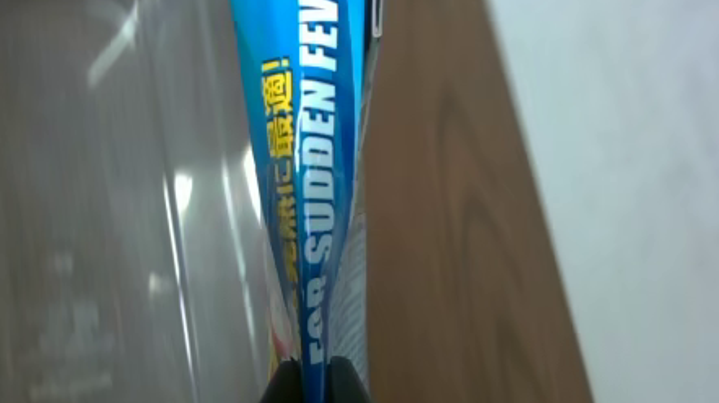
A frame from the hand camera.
the spot at pixel x=711, y=174 depth (from camera): 396 millimetres.
the spot at pixel x=596, y=239 range from camera: 459 millimetres.
closer to viewer the spot at pixel x=618, y=177 vs the spot at pixel x=291, y=57: The spot at pixel x=291, y=57.
the spot at pixel x=477, y=286 distance from viewpoint: 421 millimetres.
viewer distance to the spot at pixel x=457, y=213: 426 millimetres.
